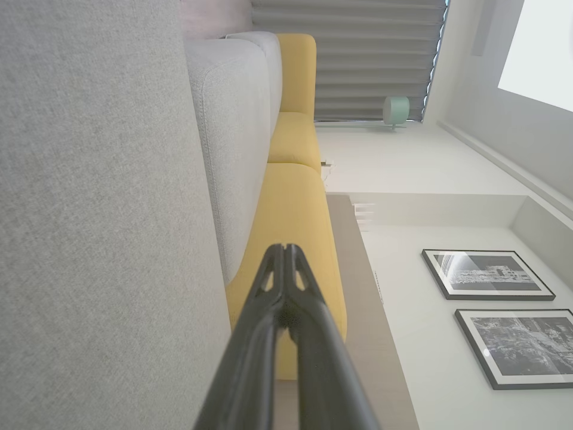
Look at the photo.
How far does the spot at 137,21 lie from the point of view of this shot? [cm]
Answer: 23.1
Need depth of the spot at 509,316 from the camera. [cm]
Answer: 145.1
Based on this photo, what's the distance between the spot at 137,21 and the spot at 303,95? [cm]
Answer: 269.6
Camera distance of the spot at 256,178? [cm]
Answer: 100.3
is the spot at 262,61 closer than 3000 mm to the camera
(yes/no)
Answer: Yes.
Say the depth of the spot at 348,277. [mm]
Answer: 1360
